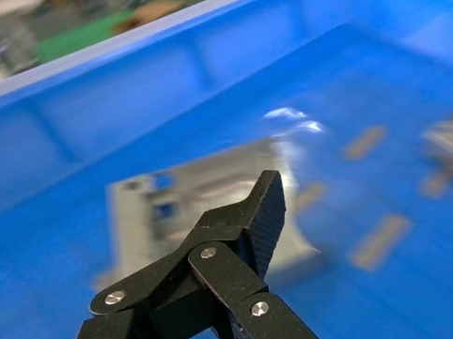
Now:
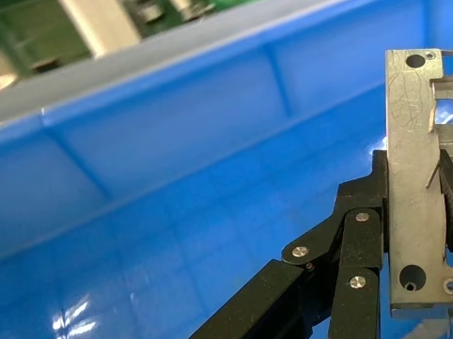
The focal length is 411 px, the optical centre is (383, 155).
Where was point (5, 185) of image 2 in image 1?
out of view
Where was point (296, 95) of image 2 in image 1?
[77, 145]
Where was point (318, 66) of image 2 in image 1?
[93, 115]
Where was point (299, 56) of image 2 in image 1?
[68, 109]
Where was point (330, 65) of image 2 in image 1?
[106, 113]
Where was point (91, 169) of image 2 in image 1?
out of view
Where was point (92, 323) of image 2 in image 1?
out of view
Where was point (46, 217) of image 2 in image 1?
out of view
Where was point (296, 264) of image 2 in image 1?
on the gripper
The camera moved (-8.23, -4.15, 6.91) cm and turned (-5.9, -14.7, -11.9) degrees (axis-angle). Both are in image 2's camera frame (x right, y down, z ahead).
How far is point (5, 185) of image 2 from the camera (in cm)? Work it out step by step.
Same point in image 1: out of view, so can't triangulate
Depth: about 23.2 cm
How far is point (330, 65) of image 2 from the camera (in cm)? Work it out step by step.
Same point in image 1: (106, 113)
Lens distortion: small
With the camera's turn undone = (106, 113) rotated by (5.9, 14.7, 11.9) degrees = (251, 37)
Disparity in x = 251 - 330 = -79 px
Pixels from centre = 251 - 383 = -132 px
Depth = (focal length * move right - pixels from centre * move ahead) / disparity = (411 * (-8.23) - (-132) * 6.91) / (-79) = (-3382.53 - (-912.12)) / (-79) = -2470.41 / (-79) = 31.3 cm
